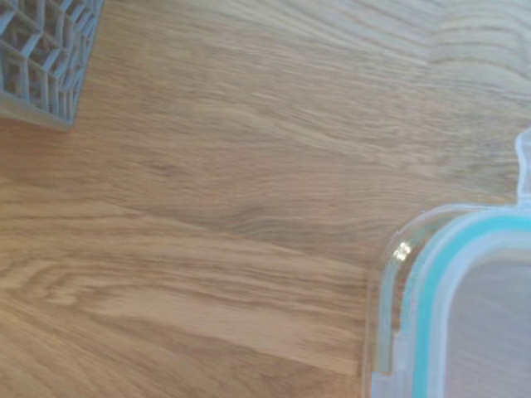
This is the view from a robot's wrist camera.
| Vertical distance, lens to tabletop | 23.7 cm |
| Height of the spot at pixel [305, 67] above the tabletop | 0.0 cm |
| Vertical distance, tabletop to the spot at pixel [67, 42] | 2.9 cm |
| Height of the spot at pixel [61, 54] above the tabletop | 3.2 cm |
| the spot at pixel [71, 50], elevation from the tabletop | 2.3 cm |
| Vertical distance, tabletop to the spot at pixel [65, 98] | 1.7 cm |
